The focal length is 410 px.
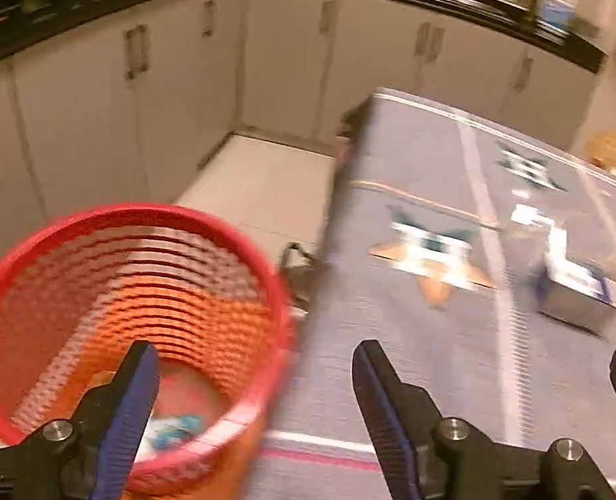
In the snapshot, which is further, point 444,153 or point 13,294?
point 444,153

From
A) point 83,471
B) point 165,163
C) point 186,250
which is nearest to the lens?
point 83,471

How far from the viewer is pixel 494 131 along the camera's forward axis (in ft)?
1.80

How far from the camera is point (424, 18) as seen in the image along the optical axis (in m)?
1.30

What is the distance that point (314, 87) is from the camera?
159.9 centimetres

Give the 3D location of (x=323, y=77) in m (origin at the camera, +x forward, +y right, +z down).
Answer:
(1.556, 0.077, -0.696)

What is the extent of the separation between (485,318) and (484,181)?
0.680 ft

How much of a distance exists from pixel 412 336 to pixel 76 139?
0.82 meters

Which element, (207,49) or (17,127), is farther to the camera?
(207,49)

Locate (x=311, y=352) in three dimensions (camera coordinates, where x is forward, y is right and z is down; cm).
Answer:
(23.5, 0.2, 6.0)

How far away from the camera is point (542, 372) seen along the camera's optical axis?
25.1 centimetres

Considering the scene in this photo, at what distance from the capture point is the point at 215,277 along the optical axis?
301mm

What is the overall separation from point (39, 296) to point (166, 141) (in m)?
1.03

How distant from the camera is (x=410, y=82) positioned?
1477 mm

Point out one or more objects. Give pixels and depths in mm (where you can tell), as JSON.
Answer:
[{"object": "grey cloth", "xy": [395, 333], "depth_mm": 255}, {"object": "red mesh bin", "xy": [127, 326]}, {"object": "black counter", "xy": [61, 13], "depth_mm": 572}, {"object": "small box", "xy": [578, 283], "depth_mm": 277}]

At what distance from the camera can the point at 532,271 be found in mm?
329

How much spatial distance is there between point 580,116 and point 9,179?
187.6cm

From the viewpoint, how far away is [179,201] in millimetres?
1427
